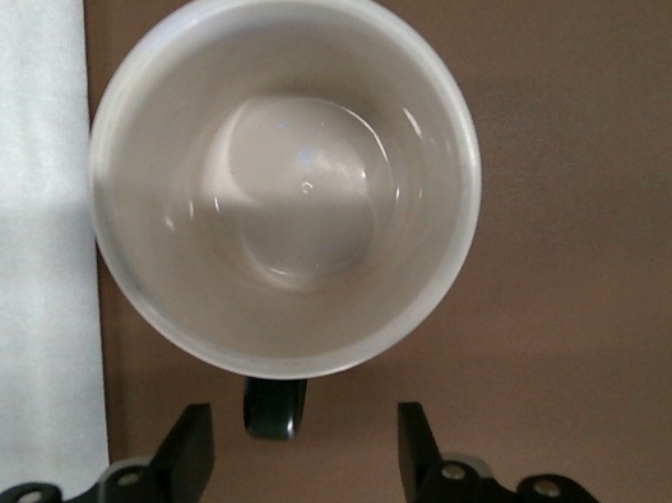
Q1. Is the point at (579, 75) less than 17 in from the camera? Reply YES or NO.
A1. YES

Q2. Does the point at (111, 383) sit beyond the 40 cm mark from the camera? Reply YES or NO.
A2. NO

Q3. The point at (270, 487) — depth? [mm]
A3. approximately 217 mm

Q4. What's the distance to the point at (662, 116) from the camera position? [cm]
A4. approximately 20.1 cm

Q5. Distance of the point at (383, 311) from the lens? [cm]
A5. approximately 16.4 cm

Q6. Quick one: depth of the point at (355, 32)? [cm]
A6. approximately 14.8 cm

